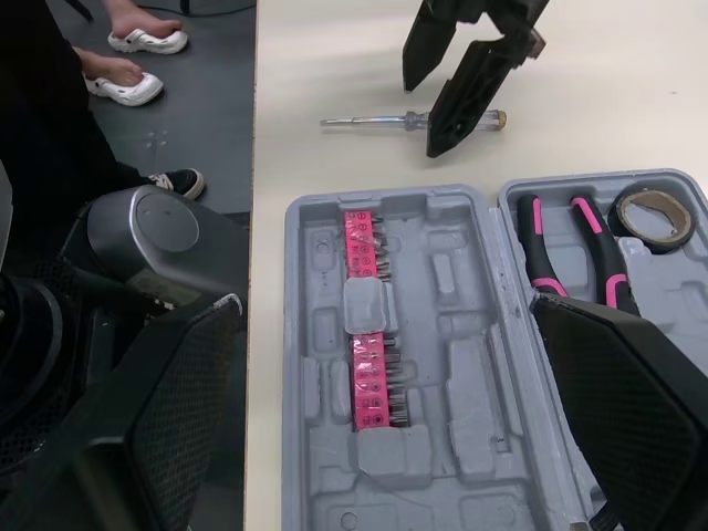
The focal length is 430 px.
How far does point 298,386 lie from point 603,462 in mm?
155

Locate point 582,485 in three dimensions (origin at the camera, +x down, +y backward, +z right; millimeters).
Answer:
(92, -185, 98)

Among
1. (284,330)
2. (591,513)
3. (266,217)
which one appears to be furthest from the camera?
(266,217)

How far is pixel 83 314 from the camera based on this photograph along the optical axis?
338mm

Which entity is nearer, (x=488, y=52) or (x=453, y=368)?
(x=453, y=368)

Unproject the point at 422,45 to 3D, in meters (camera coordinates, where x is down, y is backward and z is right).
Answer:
(-0.154, -0.293, 0.046)

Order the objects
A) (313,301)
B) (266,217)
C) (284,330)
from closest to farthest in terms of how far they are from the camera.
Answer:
(284,330)
(313,301)
(266,217)

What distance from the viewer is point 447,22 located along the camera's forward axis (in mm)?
280

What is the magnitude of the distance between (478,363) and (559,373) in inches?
5.04

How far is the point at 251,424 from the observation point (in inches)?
8.86

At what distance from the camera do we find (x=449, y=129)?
27.5 centimetres

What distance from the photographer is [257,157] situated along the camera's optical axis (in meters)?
0.312

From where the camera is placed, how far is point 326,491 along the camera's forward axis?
200 mm

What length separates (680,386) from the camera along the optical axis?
6.0 cm

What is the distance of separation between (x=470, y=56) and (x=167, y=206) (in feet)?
0.928

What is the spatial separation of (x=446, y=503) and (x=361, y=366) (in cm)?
7.3

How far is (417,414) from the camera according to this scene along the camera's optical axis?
0.691 feet

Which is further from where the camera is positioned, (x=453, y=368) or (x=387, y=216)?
(x=387, y=216)

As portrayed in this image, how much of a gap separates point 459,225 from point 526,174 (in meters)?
0.068

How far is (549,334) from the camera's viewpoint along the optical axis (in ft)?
0.314

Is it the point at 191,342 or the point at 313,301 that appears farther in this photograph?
the point at 313,301

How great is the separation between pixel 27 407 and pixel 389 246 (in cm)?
28.1

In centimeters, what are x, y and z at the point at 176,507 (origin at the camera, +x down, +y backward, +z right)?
(3.6, -6.5, -2.7)
